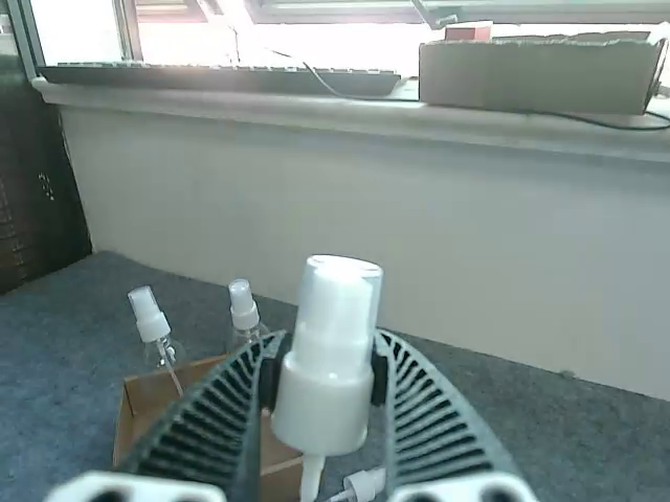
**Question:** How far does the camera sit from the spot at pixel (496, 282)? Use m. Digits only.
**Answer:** 0.475

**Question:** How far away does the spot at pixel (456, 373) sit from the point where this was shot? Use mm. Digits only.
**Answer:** 490

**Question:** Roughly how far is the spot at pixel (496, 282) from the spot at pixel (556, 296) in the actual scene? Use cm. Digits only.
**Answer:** 5.6

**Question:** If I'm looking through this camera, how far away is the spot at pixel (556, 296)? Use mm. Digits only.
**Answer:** 452

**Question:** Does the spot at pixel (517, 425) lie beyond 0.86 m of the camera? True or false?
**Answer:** false

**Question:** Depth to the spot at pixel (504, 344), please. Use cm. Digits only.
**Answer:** 50.8

